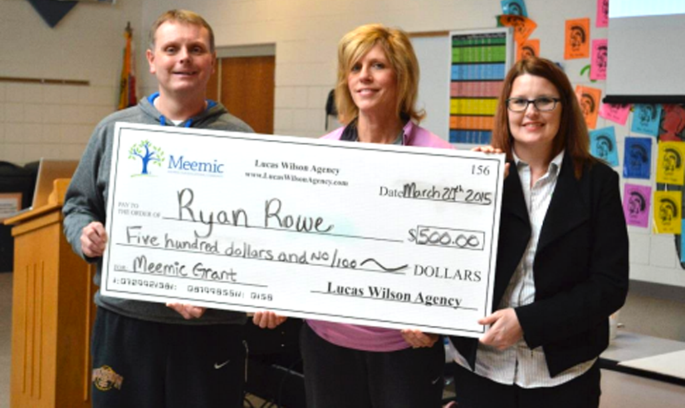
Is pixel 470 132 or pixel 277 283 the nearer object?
pixel 277 283

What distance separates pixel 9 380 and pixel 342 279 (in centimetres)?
311

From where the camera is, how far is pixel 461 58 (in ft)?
20.0

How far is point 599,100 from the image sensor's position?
203 inches

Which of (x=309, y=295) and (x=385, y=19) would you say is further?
(x=385, y=19)

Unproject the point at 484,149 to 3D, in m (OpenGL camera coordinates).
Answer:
(0.32, 0.12, -1.85)

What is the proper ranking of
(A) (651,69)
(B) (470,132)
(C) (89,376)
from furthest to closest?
(B) (470,132), (A) (651,69), (C) (89,376)

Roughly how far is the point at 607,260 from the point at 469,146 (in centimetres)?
433

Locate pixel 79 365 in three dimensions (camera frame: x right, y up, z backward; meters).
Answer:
(-1.02, -0.63, -3.16)

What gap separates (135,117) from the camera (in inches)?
84.7

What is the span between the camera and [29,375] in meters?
3.25

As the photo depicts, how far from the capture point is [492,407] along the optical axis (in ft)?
5.87

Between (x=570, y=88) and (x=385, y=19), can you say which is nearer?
(x=570, y=88)

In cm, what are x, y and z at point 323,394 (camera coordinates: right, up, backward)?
(-5, -46, -198)

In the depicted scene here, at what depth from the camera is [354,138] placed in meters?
2.12

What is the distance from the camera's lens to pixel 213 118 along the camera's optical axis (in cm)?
216

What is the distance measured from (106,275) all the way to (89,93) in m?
7.69

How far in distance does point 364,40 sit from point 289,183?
1.32ft

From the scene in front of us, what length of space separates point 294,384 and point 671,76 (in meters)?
2.82

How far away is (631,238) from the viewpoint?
4.96 metres

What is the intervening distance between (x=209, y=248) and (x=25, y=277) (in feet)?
5.26

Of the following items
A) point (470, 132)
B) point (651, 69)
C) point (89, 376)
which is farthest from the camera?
point (470, 132)

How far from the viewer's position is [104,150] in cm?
211
